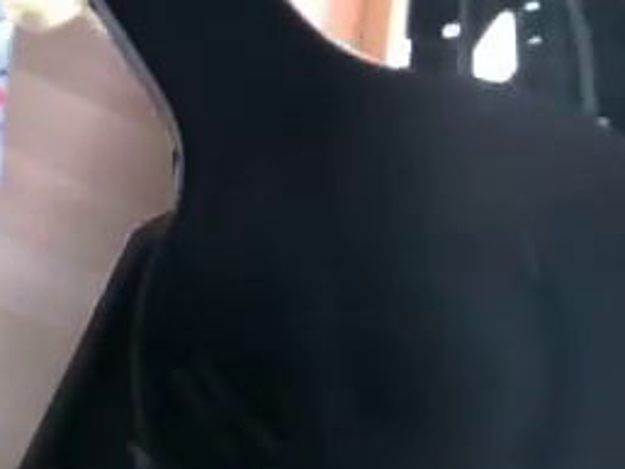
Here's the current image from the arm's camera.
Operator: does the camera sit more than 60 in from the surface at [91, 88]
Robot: No
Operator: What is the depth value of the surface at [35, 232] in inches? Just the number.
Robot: 27.3
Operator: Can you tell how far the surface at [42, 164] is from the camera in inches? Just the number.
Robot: 29.4
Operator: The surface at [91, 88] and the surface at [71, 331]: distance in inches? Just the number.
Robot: 12.0
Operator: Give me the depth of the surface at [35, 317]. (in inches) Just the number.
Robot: 25.3
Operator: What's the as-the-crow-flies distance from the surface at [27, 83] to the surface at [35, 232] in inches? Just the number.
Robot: 7.7
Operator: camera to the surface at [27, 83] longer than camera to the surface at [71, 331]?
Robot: Yes
